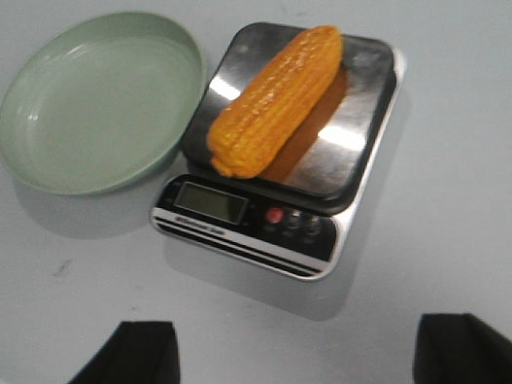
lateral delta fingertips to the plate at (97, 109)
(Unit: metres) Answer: 0.178 metres to the left
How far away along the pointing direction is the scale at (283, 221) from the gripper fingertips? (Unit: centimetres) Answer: 21.6 centimetres
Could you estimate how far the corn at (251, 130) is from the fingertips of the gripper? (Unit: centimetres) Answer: 21.5 centimetres
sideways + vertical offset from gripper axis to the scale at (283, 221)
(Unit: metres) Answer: 0.006 metres to the left / 0.046 metres down
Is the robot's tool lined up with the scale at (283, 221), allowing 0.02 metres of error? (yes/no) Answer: No
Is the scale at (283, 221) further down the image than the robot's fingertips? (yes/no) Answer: No
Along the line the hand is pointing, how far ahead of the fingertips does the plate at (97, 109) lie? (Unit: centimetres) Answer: 35.0 centimetres
